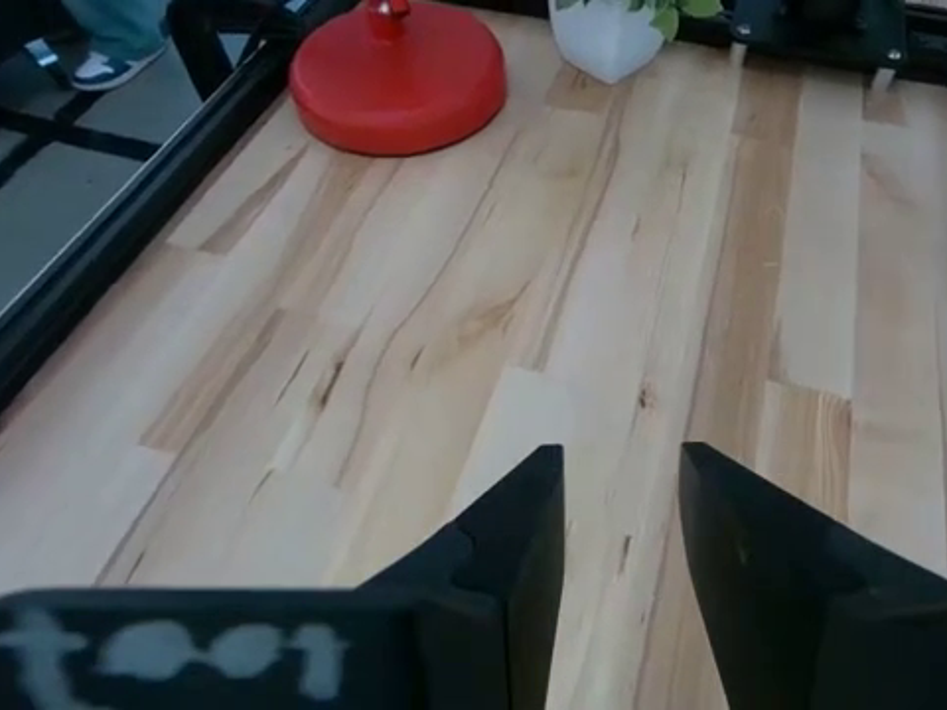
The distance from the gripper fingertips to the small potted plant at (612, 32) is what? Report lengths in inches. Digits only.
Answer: 15.4
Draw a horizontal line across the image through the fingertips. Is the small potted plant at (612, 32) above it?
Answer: yes
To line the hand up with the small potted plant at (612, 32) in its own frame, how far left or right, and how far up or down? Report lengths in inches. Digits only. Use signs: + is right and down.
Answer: (0.6, -4.6)
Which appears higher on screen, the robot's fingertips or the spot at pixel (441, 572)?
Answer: the robot's fingertips
